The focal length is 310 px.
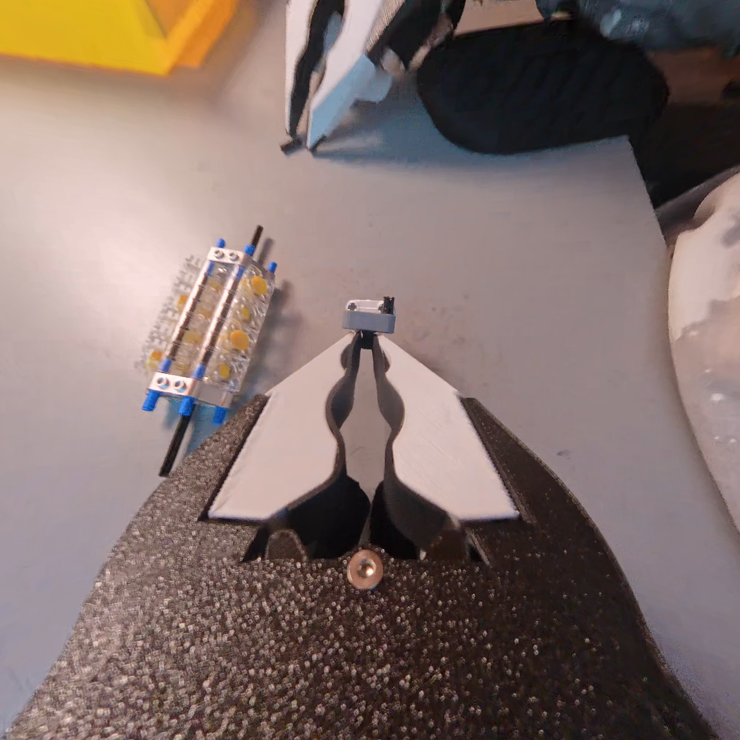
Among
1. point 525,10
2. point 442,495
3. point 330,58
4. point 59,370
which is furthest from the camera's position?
point 525,10

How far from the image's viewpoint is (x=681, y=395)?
0.16 metres

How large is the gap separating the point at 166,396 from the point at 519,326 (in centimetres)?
19.1

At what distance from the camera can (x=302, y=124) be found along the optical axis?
0.24 meters

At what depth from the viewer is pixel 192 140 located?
23.4cm

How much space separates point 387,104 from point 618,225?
19.5 centimetres

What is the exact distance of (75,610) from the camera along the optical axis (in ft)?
0.43

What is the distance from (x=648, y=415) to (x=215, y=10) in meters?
0.47

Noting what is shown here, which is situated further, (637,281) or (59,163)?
(59,163)

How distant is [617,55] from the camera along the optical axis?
0.792 feet

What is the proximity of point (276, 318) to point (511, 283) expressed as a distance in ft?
0.47

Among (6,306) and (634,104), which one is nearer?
(6,306)

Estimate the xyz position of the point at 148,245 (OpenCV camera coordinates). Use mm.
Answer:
(-140, -79, 199)

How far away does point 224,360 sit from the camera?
0.15 meters

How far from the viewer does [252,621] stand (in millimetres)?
46

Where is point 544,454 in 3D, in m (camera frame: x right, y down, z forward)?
(0.088, 0.043, 0.157)

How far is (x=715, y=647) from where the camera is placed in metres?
0.13

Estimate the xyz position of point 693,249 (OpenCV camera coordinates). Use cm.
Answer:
(18.7, -6.9, 18.1)

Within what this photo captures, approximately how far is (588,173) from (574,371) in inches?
6.26

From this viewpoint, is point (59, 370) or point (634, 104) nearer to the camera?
point (59, 370)

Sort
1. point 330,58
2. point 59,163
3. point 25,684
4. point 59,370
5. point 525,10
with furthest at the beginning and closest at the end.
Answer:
point 525,10, point 59,163, point 330,58, point 59,370, point 25,684

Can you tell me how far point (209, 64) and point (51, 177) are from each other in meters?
0.16

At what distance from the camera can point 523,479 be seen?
0.07m
